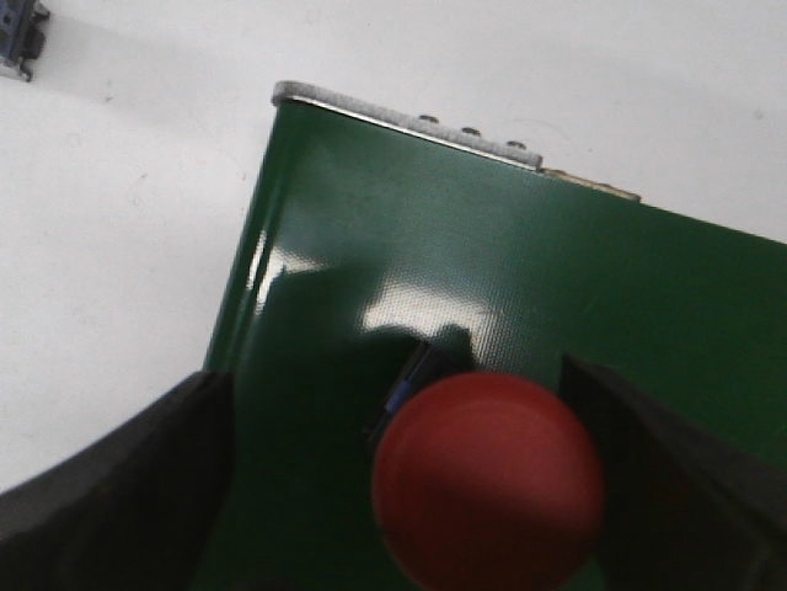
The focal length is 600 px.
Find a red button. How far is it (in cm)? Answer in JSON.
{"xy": [487, 486], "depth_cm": 9.6}
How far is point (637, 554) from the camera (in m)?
0.092
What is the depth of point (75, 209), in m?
0.232
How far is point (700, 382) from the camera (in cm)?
18.3
